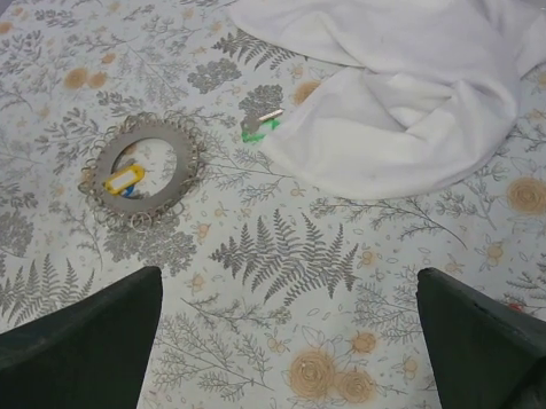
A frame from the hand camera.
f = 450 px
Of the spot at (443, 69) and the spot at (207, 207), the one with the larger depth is the spot at (207, 207).
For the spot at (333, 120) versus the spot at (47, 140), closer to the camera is the spot at (333, 120).
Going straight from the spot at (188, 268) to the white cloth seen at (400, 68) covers 30.5 cm.
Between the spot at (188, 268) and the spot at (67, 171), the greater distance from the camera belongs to the spot at (67, 171).
